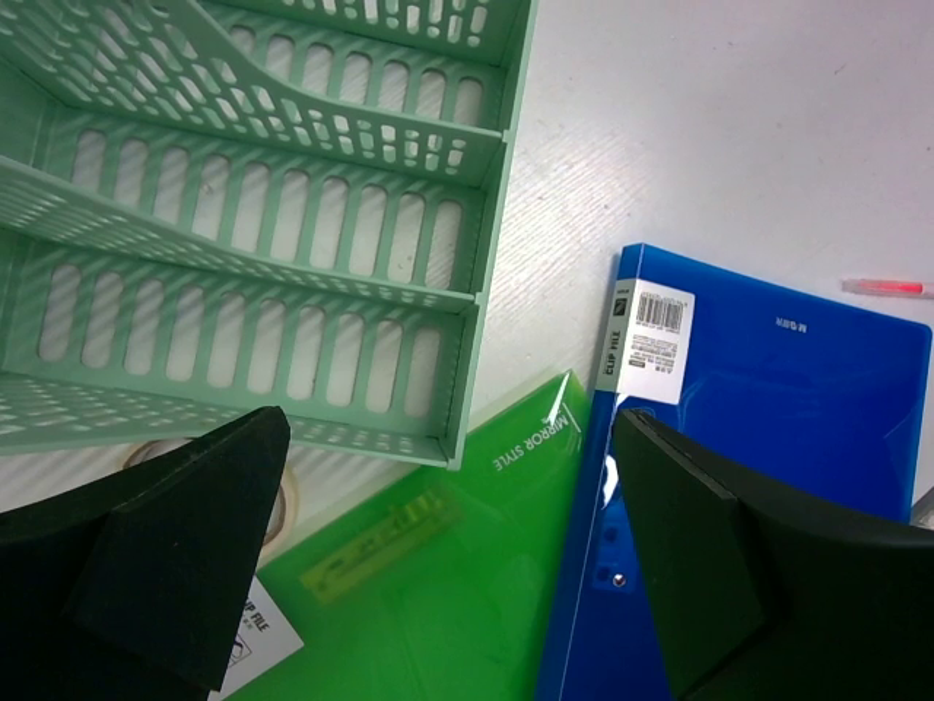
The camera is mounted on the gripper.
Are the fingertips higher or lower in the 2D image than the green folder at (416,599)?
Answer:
higher
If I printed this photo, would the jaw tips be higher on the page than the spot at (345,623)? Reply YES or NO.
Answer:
YES
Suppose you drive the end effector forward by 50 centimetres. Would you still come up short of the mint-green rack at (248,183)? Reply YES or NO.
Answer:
NO
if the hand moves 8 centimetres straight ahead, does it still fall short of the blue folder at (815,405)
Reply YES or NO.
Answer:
YES
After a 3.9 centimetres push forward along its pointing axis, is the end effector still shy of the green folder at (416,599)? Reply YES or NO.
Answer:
NO
